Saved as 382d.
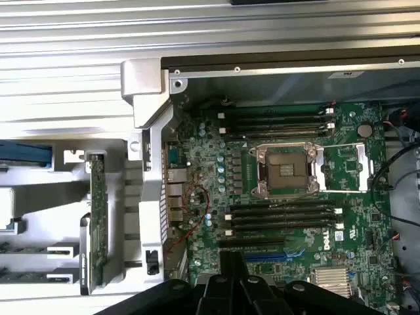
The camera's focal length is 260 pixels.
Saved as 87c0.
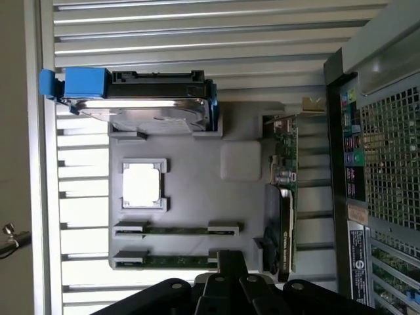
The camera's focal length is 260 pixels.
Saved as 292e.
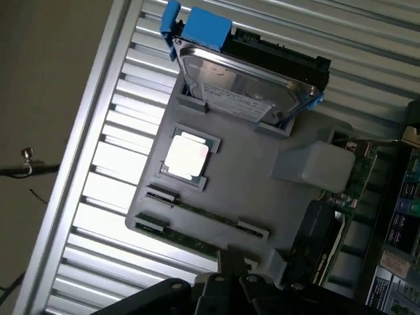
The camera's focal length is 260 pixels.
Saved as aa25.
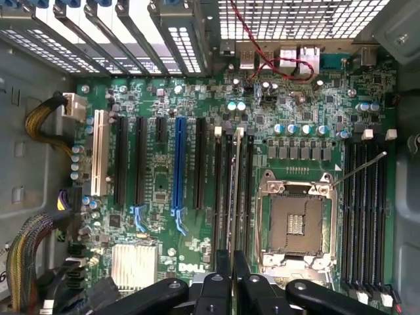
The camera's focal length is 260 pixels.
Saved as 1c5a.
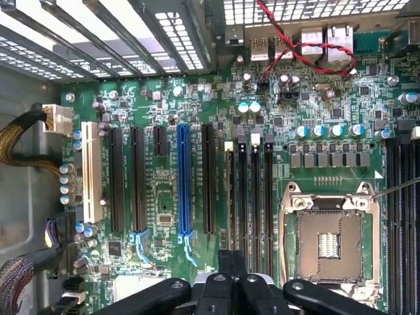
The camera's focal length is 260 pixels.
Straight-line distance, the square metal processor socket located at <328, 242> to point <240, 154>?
distance from the square metal processor socket located at <328, 242> to point <240, 154> is roughly 3.9 inches
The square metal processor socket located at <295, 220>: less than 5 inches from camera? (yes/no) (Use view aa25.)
no
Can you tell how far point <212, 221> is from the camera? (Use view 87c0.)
The picture puts point <212, 221> at a depth of 12.4 inches.
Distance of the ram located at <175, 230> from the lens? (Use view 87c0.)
The picture puts the ram located at <175, 230> at a depth of 12.2 inches.
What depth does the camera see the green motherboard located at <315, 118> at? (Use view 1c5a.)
The z-distance from the camera to the green motherboard located at <315, 118> is 8.2 inches.
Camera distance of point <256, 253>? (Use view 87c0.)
Looking through the camera, point <256, 253> is about 11.6 inches away.
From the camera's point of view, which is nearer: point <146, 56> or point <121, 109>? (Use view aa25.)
Between point <146, 56> and point <121, 109>, the lens is nearest to point <146, 56>.
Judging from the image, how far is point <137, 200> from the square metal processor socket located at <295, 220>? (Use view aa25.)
The square metal processor socket located at <295, 220> lies at a distance from point <137, 200> of about 6.1 inches.
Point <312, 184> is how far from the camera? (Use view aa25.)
Point <312, 184> appears at a camera distance of 9.8 inches.
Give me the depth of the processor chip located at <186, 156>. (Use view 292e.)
The processor chip located at <186, 156> is at a depth of 11.5 inches.
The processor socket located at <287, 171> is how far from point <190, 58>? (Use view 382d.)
The distance from point <190, 58> to the processor socket located at <287, 171> is 8.5 inches.
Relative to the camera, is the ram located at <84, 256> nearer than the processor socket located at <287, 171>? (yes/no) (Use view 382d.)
yes
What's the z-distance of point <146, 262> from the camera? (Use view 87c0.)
From the lens, point <146, 262> is about 11.9 inches away.
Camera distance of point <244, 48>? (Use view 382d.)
The scene depth at point <244, 48> is 15.1 inches.
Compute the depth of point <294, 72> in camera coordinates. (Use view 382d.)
Judging by eye, point <294, 72> is 8.6 inches from the camera.
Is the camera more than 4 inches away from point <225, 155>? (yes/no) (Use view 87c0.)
yes
